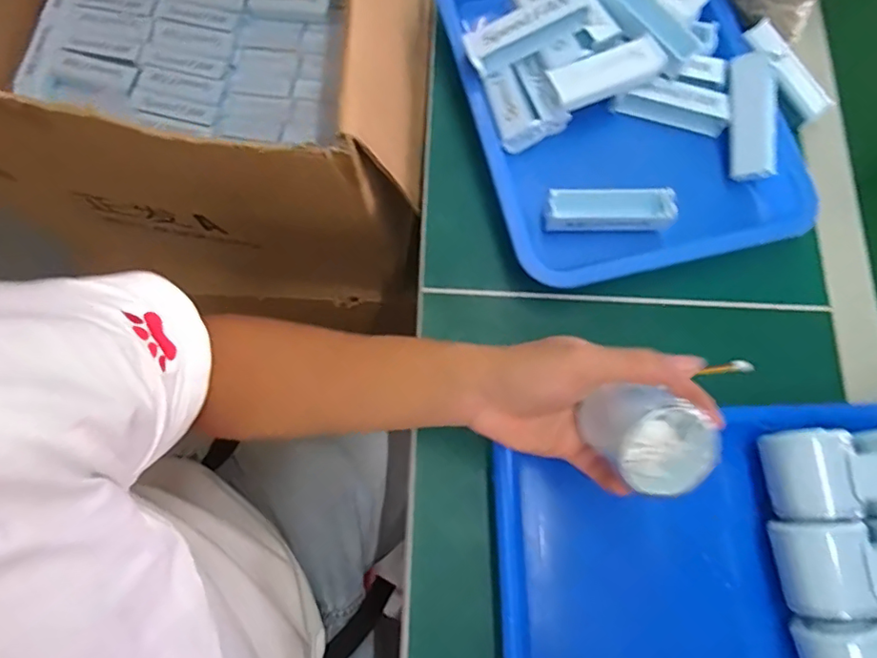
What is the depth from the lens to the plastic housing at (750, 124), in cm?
47.4
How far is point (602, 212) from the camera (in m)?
0.45
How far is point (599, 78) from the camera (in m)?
0.45
